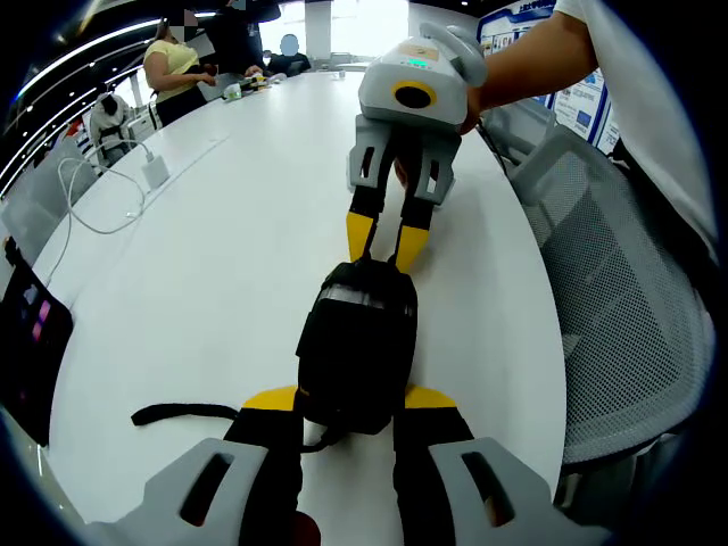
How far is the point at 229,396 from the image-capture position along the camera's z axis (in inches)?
5.57

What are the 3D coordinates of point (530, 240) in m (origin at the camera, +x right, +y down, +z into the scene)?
(0.226, -0.046, 0.252)

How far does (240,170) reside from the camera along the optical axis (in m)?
0.324

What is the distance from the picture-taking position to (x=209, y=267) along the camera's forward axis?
8.21 inches

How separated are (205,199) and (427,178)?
0.949ft

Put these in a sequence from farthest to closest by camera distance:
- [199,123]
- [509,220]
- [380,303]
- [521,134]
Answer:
1. [521,134]
2. [199,123]
3. [509,220]
4. [380,303]

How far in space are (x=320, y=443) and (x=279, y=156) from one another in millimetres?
390

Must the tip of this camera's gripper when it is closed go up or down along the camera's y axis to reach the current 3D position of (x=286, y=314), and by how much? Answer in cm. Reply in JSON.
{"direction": "up", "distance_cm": 2.8}

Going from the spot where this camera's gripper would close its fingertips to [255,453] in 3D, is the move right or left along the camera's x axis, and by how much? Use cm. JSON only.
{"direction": "left", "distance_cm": 3.4}

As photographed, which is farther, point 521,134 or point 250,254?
point 521,134

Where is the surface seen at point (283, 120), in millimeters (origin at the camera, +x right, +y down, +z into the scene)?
(-182, -388, 487)

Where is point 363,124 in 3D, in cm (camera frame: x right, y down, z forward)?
(0.5, -12.0, 16.4)

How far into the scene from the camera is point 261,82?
2.924ft

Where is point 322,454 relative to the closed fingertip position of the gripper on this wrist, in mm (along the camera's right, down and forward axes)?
(-26, 56, 7)

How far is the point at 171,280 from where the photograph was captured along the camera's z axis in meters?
0.197

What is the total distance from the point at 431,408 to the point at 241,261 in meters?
0.204

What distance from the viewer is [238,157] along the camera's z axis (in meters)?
0.355

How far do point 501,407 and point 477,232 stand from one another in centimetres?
19.0

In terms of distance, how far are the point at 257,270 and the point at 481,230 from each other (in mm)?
248

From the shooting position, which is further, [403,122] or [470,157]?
[470,157]

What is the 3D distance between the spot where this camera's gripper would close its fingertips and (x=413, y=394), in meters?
0.030

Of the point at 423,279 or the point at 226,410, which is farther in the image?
the point at 423,279

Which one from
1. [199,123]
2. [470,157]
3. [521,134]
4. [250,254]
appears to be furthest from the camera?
[521,134]

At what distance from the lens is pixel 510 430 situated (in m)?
0.130

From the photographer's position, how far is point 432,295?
0.657 ft

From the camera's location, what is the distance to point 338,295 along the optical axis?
0.087 m

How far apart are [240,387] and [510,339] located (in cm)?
22.3
